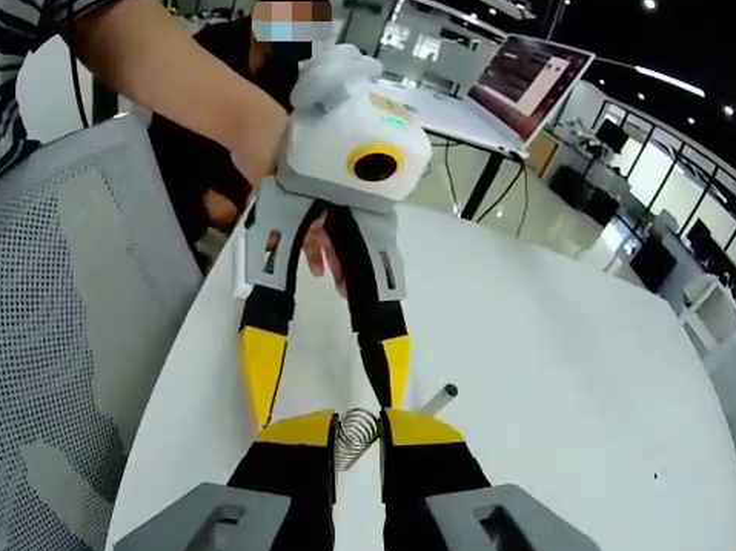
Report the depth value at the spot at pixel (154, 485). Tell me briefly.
The depth of the spot at pixel (154, 485) is 147 mm.
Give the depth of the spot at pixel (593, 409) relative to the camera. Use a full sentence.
Relative to the camera, the spot at pixel (593, 409) sits at a depth of 318 mm.
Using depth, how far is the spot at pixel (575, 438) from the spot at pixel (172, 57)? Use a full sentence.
The estimated distance from the spot at pixel (172, 57) to the spot at pixel (575, 438) is 536 mm.
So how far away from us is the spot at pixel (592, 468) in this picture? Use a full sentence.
The spot at pixel (592, 468) appears at a camera distance of 249 mm.
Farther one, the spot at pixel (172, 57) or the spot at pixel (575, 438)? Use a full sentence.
As for the spot at pixel (172, 57) and the spot at pixel (575, 438), the farther away is the spot at pixel (575, 438).
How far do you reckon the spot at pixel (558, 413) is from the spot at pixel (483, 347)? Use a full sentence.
The segment joining the spot at pixel (558, 413) and the spot at pixel (483, 347) has a length of 124 mm.
